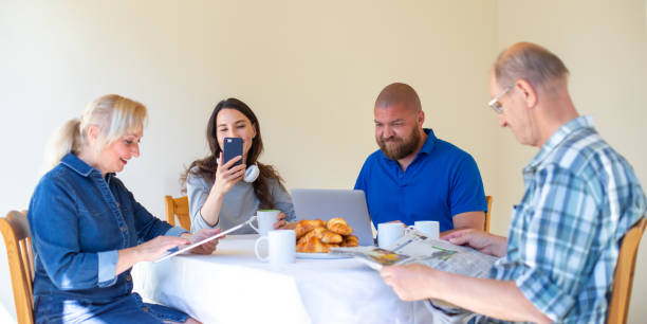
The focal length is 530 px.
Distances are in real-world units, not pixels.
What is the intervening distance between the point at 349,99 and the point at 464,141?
1091mm

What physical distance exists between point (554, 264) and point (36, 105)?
2.46 meters

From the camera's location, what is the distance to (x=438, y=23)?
13.2ft

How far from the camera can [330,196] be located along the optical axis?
1.74 metres

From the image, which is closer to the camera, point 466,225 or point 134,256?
point 134,256

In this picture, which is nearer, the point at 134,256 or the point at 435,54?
the point at 134,256

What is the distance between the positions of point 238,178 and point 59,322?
90 cm

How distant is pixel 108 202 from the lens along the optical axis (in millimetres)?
1621

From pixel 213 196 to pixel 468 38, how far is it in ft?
9.17

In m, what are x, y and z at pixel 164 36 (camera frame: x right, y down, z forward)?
(-0.87, -0.69, 2.90)

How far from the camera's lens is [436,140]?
2.50 metres

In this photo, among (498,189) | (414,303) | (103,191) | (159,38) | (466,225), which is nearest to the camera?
(414,303)

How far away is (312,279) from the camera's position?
1.23 m

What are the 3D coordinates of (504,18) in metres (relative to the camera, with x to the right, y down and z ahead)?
(1.44, -1.14, 4.20)

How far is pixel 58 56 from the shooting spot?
2621 millimetres

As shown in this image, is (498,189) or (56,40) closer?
(56,40)

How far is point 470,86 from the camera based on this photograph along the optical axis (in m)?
4.14

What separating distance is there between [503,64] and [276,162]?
87.0 inches

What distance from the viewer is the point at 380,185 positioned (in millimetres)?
2500

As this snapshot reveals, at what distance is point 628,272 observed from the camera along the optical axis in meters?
1.08

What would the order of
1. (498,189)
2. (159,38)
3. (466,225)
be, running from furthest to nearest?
(498,189), (159,38), (466,225)

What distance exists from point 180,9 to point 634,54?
2683 mm

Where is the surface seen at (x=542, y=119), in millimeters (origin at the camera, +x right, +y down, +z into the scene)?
(469, -91, 1130)
